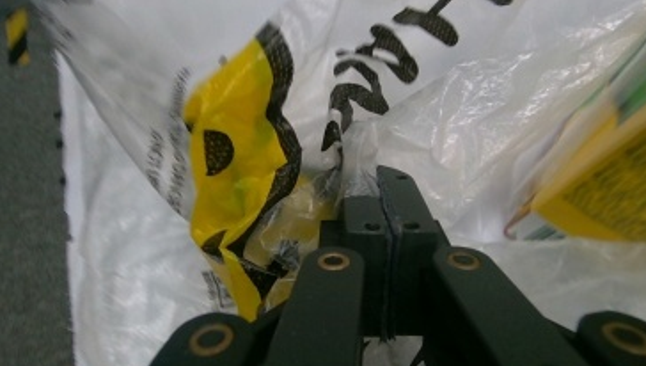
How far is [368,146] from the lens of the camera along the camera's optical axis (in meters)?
0.116

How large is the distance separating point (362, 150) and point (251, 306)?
0.175 feet

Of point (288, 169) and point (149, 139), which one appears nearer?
point (288, 169)

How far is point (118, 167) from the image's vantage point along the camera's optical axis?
136mm

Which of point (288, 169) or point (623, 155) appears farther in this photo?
point (288, 169)

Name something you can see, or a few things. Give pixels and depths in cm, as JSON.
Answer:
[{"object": "bag", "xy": [251, 167], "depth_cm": 9.3}]

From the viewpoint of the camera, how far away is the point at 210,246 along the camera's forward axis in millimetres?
93

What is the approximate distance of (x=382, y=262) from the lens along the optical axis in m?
0.080

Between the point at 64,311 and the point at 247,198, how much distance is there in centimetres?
85.4

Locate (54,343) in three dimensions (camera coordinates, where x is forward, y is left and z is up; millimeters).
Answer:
(737, 507, -303)

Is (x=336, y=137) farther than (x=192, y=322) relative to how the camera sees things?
Yes

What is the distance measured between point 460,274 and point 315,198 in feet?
0.146

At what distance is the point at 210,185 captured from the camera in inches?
3.59

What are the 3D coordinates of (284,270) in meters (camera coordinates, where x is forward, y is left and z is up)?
(0.097, 0.009, -0.022)

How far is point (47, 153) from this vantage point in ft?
2.897

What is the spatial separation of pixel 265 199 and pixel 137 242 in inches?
2.36

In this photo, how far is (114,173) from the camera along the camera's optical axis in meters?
0.136

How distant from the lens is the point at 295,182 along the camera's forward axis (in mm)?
97
